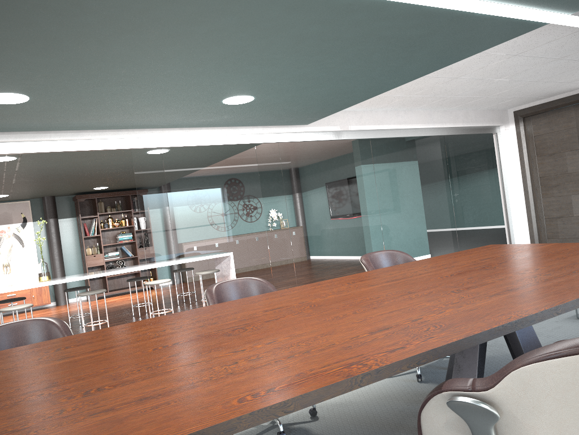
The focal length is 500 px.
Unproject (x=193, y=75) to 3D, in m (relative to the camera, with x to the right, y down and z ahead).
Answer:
(-0.60, -0.89, 3.15)

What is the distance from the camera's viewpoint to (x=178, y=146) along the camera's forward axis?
479cm

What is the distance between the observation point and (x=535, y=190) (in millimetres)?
7032

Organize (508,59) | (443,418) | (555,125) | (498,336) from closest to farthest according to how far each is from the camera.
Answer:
(443,418) < (498,336) < (508,59) < (555,125)

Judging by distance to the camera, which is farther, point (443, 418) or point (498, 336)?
point (498, 336)

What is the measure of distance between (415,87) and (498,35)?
6.17 feet

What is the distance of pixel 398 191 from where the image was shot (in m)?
6.17

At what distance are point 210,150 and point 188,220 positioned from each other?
725 millimetres

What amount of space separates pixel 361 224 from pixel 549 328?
250cm

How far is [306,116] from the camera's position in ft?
16.3

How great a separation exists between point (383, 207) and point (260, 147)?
1.74 meters

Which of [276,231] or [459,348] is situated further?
[276,231]

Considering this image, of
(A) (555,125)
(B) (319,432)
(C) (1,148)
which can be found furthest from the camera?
(A) (555,125)

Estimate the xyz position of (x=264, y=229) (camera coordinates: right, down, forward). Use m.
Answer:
(-0.26, 0.13, 5.20)

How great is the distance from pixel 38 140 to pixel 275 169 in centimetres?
227

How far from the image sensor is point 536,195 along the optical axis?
703 cm

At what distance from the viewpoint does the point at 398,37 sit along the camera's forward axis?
2.93 m

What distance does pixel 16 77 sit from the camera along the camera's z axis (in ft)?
9.08

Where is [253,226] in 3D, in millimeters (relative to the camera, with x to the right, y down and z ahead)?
(-374, 96, 5138)

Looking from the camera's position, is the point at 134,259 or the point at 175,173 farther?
the point at 134,259

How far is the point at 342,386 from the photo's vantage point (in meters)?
1.10

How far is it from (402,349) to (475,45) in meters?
2.65

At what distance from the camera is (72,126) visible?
161 inches
